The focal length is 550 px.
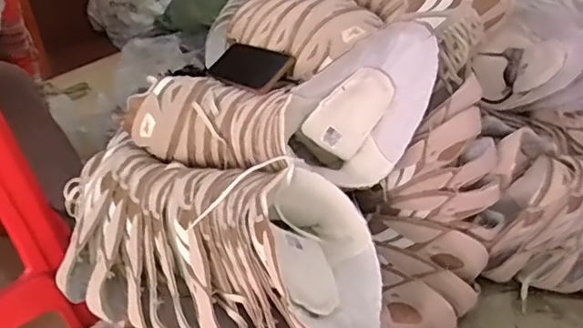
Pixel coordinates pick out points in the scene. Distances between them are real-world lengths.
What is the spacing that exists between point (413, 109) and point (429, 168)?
0.091 m

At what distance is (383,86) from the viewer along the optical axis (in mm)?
721

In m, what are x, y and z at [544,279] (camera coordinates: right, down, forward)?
(0.358, 0.163, 0.776)

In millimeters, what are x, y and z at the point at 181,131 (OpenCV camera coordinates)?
(-162, -48, 809)

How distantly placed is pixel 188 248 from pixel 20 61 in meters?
0.727

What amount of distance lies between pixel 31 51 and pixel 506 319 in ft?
3.478

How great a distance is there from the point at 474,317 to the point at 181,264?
40.5 centimetres

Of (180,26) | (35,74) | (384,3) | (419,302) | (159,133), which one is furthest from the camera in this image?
(180,26)

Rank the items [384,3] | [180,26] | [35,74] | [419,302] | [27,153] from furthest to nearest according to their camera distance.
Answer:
[180,26]
[35,74]
[27,153]
[384,3]
[419,302]

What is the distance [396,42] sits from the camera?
27.59 inches

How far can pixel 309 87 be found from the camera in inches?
27.88

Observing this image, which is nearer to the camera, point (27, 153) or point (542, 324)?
point (542, 324)

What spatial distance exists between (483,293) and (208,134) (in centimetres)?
46.2

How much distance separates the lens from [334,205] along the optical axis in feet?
2.256

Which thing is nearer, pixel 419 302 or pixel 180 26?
pixel 419 302

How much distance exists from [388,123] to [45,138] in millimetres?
653

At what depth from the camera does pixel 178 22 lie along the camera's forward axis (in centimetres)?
204.1

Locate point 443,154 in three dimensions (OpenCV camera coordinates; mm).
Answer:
(207, -13, 750)

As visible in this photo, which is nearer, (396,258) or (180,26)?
(396,258)

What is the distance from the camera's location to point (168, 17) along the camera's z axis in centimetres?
205.7

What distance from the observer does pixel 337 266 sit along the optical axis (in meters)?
0.654

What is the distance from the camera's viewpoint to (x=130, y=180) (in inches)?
30.21

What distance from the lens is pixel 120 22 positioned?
217.3cm
